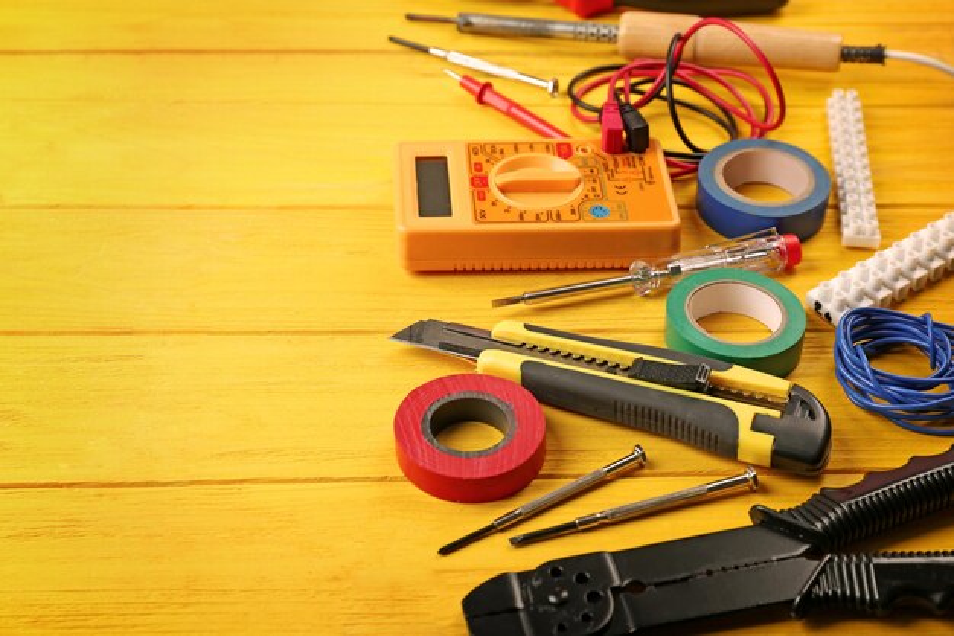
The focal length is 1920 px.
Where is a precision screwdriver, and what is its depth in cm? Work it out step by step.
Pixel: (681, 267)
Edge pixels: (493, 304), (800, 246)
Size in pixels = sqrt((800 - 493)^2 + (304 - 246)^2) = 312 px
Real size: about 13.7 cm
Distance = focal length * real size / size in pixels = 1920 * 13.7 / 312 = 84.3 cm
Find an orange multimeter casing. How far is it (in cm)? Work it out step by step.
Pixel: (532, 206)
Edge pixels: (398, 203), (675, 206)
Size in pixels = sqrt((675 - 398)^2 + (206 - 203)^2) = 277 px
Real size: about 12.3 cm
Distance = focal length * real size / size in pixels = 1920 * 12.3 / 277 = 85.3 cm
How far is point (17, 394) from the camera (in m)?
0.79
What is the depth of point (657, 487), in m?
0.75
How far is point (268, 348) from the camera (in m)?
0.81
